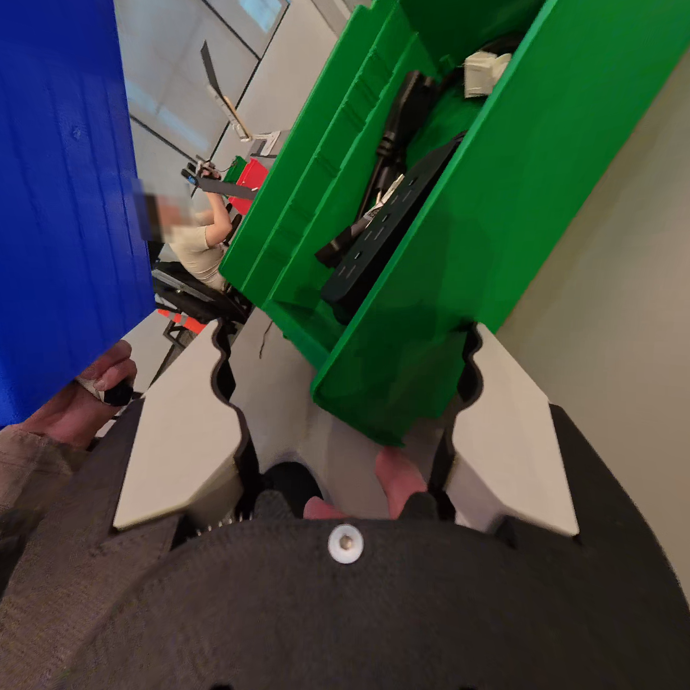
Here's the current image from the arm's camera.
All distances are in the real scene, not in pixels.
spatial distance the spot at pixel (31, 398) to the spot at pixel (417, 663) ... 19.3 centimeters
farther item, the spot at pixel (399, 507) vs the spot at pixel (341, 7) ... the spot at pixel (341, 7)
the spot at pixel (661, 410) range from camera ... 11.1 centimeters
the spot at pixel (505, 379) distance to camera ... 9.3 centimeters
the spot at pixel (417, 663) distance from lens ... 3.8 centimeters
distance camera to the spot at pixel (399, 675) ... 3.7 centimeters
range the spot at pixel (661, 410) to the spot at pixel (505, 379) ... 7.3 centimeters
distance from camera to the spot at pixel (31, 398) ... 14.1 centimeters
